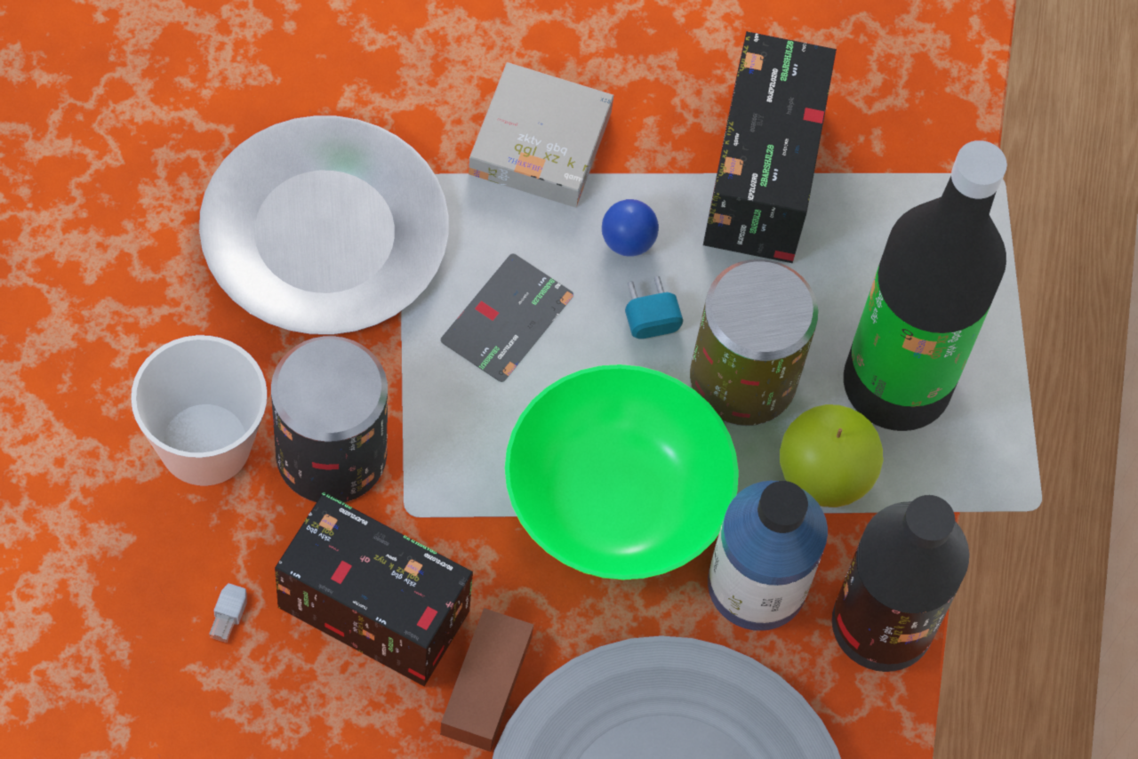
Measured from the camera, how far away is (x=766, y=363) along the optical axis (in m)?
1.868

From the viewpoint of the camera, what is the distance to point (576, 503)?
1924mm

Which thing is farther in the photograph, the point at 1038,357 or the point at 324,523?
the point at 1038,357

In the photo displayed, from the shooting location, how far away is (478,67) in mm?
2071

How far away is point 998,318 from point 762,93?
228 millimetres

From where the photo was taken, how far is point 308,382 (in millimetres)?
1834

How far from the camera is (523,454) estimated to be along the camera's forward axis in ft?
6.263

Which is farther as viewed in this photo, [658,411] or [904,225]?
[658,411]

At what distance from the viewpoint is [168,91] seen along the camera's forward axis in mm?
2046

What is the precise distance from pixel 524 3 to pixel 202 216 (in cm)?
29.3

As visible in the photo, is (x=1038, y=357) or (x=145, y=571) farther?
(x=1038, y=357)

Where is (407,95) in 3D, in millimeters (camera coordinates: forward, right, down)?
(2057, -115, -202)

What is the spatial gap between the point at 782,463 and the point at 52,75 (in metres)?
0.590

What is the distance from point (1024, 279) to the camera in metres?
2.911

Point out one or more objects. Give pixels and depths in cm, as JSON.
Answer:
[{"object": "can", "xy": [753, 340], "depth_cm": 186.5}, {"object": "plug", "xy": [653, 313], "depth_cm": 196.8}]

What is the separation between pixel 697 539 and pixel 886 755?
0.608 feet

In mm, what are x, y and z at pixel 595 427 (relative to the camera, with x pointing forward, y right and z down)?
(1942, 18, 33)

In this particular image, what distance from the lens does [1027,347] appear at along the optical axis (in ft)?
9.441
